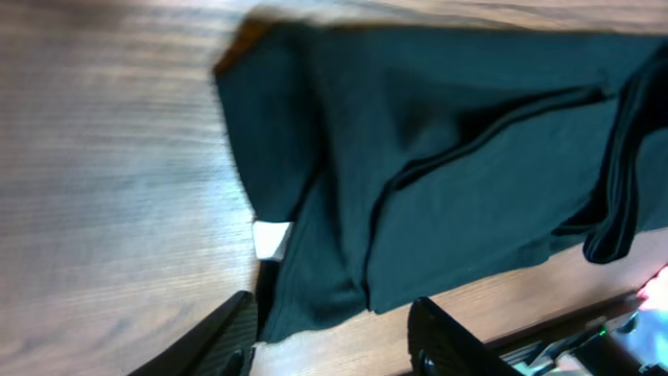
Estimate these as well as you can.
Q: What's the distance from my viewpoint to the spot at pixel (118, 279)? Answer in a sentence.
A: It's 16 centimetres away.
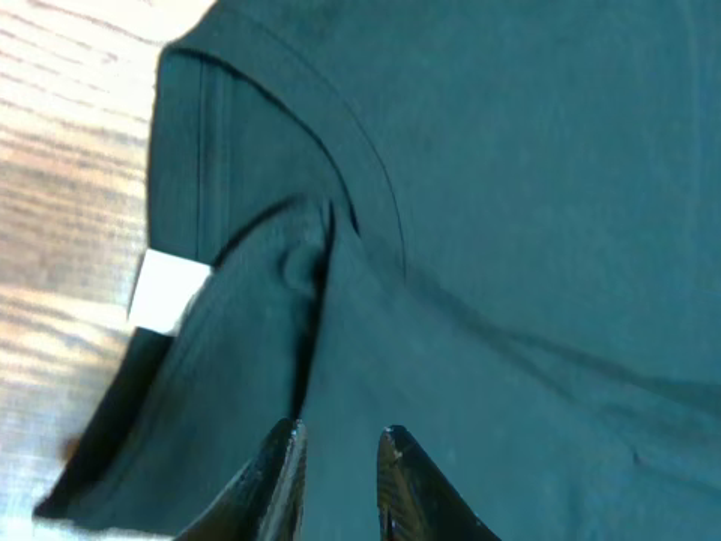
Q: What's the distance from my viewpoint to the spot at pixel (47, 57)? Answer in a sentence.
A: It's 16 centimetres away.
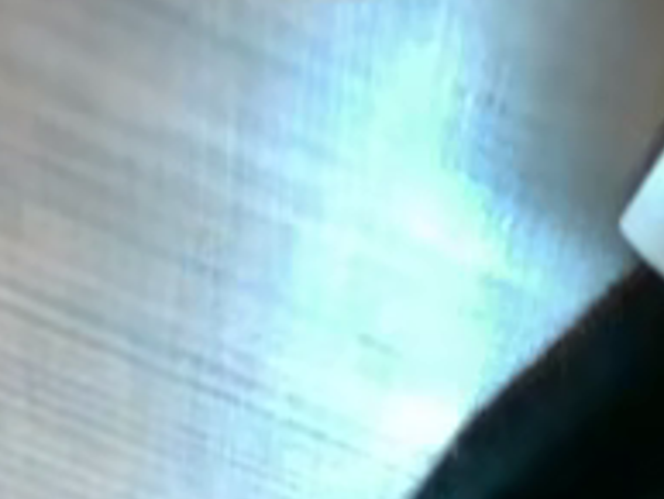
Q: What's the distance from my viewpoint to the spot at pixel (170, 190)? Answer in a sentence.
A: It's 8 centimetres away.
